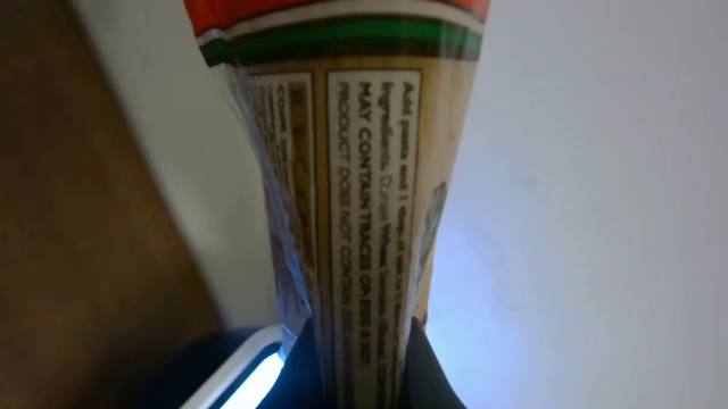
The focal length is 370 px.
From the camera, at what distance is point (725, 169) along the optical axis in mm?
151

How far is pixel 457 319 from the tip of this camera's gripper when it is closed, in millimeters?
136

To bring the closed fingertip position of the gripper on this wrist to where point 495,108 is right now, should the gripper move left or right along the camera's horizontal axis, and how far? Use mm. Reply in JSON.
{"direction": "right", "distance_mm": 64}

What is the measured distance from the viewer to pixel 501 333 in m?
0.21

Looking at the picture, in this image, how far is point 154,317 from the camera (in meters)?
0.23

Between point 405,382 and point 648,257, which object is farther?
point 648,257

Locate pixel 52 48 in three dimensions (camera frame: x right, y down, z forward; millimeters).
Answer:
(-183, -92, 217)

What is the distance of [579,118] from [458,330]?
130 mm

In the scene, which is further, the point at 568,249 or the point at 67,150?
the point at 67,150

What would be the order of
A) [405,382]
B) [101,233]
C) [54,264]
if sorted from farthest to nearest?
[101,233], [54,264], [405,382]

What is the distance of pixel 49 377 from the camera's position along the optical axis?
177mm

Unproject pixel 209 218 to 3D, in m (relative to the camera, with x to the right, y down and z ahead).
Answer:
(-0.107, 0.011, 0.261)

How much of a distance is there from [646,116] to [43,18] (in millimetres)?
325

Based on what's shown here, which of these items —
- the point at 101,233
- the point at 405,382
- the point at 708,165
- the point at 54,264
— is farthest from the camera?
the point at 101,233

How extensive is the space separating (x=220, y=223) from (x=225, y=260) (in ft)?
0.09

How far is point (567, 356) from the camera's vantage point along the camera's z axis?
197 millimetres

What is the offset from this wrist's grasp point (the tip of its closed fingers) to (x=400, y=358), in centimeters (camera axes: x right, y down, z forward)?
(0.7, -0.7, -2.9)

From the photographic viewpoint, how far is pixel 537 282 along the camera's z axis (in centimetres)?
19.1

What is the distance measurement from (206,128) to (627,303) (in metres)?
0.26

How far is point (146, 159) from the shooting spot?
0.25 meters

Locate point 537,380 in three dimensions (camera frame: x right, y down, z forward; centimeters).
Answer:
(10.0, 10.0, 20.7)

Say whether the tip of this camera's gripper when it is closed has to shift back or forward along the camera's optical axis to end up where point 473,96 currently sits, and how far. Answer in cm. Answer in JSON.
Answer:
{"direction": "forward", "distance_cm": 8.2}

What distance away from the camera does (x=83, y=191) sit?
0.697 feet

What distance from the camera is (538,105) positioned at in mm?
168

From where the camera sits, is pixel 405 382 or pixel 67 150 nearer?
pixel 405 382

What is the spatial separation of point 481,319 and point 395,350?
162mm

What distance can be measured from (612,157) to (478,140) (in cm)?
5.9
